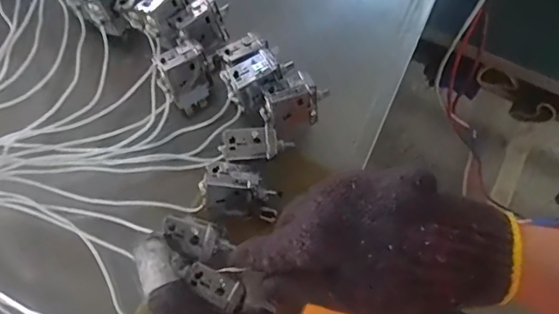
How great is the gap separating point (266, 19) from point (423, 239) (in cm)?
67.5

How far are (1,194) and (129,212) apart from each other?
0.095m

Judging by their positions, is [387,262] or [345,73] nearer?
[387,262]

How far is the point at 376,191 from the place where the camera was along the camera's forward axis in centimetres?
25.2

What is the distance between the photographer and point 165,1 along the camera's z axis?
41.1cm

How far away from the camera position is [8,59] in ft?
1.394

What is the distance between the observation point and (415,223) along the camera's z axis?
0.790ft

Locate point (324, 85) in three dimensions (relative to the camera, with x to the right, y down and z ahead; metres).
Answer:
(0.079, -0.129, 0.879)

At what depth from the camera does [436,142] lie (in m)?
1.266

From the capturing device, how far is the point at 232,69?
38.1 centimetres

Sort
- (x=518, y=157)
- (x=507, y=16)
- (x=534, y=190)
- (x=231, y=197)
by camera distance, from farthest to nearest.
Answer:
1. (x=534, y=190)
2. (x=518, y=157)
3. (x=507, y=16)
4. (x=231, y=197)

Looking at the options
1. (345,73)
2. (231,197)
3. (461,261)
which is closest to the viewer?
(461,261)

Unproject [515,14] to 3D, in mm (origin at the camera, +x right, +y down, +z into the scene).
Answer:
(299, -182, 626)

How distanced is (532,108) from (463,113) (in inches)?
27.05

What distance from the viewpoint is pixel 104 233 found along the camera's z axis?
0.389 metres

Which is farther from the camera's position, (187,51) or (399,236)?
(187,51)

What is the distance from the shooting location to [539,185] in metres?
1.333

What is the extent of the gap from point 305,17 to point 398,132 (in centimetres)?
58.6

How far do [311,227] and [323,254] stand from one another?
14 mm

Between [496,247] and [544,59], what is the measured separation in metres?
0.478

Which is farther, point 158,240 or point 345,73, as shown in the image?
point 345,73

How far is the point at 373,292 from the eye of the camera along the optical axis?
0.242 meters

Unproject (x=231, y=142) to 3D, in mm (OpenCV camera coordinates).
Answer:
(-35, -11, 359)
